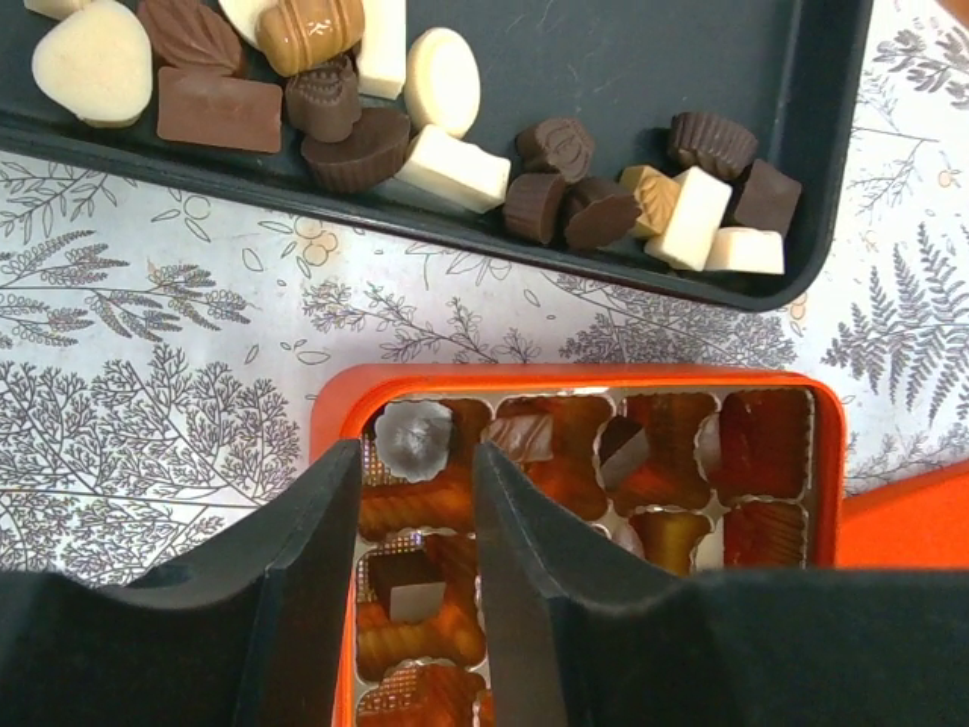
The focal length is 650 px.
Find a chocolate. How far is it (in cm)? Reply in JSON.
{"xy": [444, 168], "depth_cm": 21.6}
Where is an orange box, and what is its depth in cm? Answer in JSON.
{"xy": [571, 377], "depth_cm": 19.7}
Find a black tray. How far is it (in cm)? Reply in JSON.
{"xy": [630, 62], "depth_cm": 25.8}
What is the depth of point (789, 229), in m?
0.27
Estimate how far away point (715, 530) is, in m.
0.25
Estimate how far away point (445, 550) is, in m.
0.23
